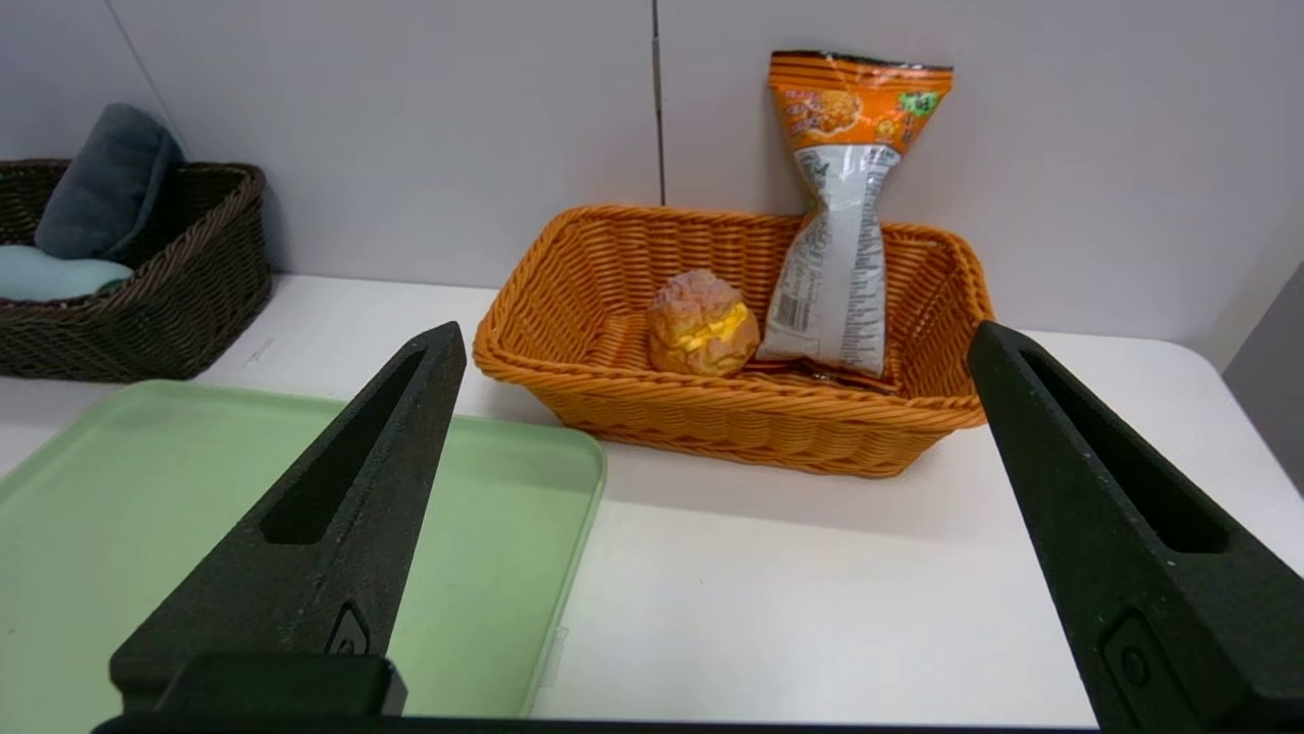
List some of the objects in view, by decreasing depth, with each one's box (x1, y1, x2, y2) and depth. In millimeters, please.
- dark gray cloth: [34, 104, 180, 259], 492 mm
- light blue cloth: [0, 245, 132, 302], 479 mm
- orange wicker basket: [474, 206, 993, 476], 477 mm
- dark brown wicker basket: [0, 160, 271, 382], 475 mm
- green tray: [0, 381, 605, 734], 400 mm
- orange snack bag: [756, 51, 953, 377], 388 mm

